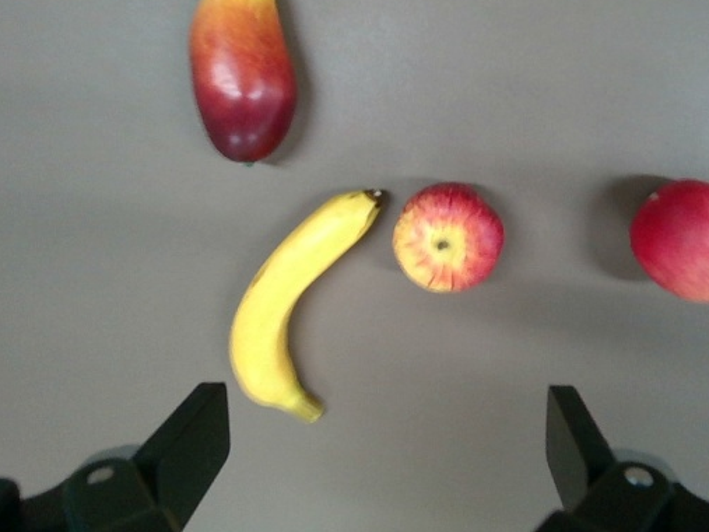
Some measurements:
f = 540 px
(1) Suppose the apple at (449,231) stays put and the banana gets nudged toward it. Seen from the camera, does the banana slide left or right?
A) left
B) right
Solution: B
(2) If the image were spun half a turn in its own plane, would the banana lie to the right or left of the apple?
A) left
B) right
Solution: B
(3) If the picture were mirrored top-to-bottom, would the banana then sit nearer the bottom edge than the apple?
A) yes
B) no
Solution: B
